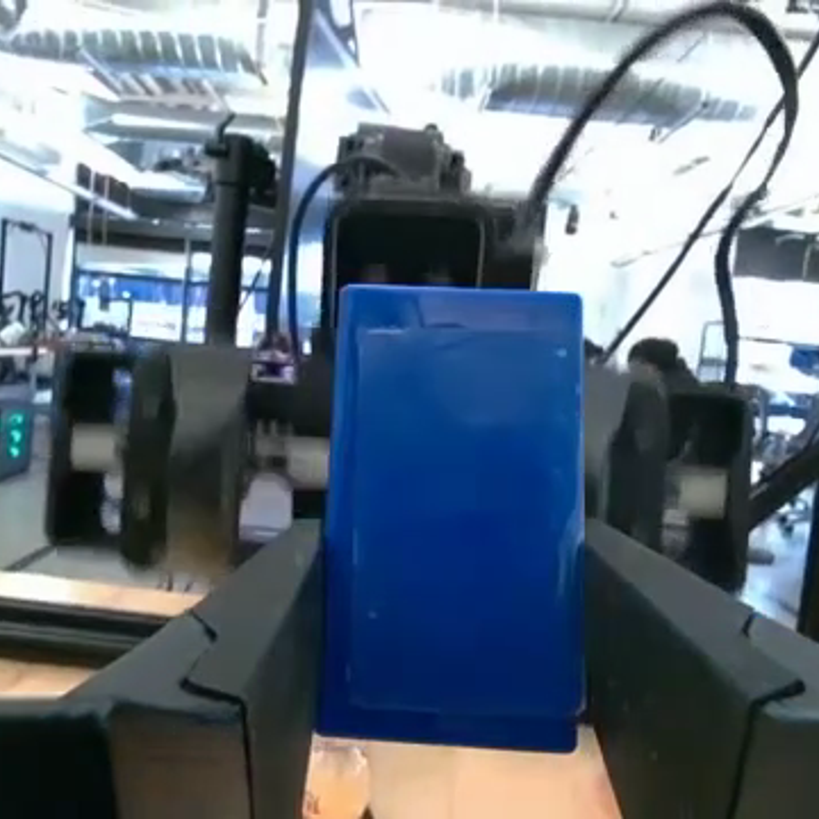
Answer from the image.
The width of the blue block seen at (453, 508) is 3.3 cm.
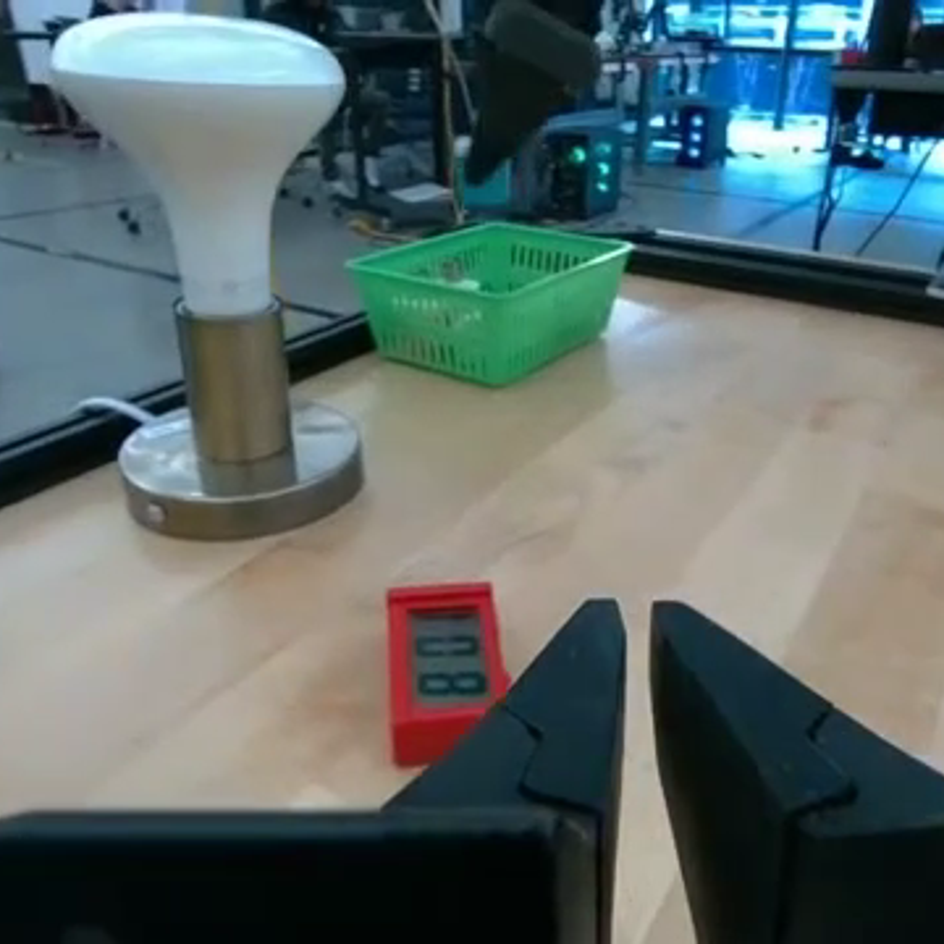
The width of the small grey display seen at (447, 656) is 2.1 cm.
